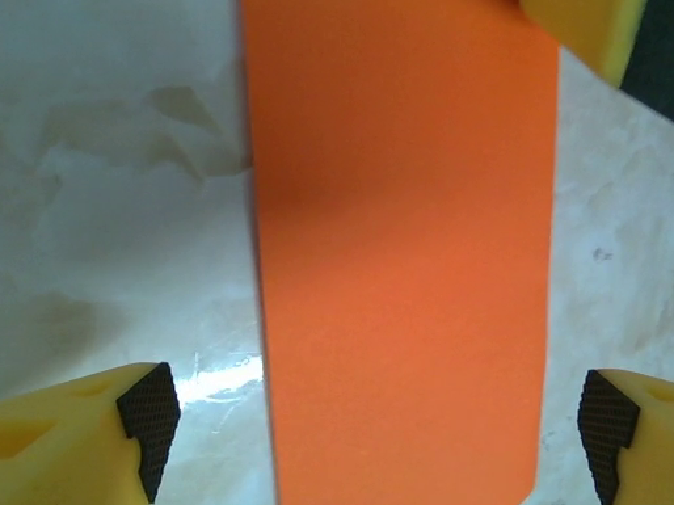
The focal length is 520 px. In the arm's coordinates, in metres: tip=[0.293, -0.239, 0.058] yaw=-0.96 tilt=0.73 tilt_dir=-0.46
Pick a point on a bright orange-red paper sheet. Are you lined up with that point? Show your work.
Bright orange-red paper sheet: at (404, 80)
Spot straight below the gripper: (270, 324)
Error right in the image ≈ 0.040 m
Error up in the image ≈ 0.061 m
Image right, in the arm's axes = (cos(yaw), sin(yaw)) = (cos(-0.96), sin(-0.96)) = (0.574, -0.819)
Image up, in the arm's axes = (-sin(yaw), cos(yaw)) = (0.819, 0.574)
Move = error right × image right + error up × image up = 0.040 × (0.574, -0.819) + 0.061 × (0.819, 0.574) = (0.073, 0.002) m
New position = tip + move = (0.293, -0.239) + (0.073, 0.002) = (0.366, -0.237) m
Length of the move = √(0.073² + 0.002²) = 0.073 m
Lined up (within 0.02 m)? 0.073 ≥ 0.02, so no
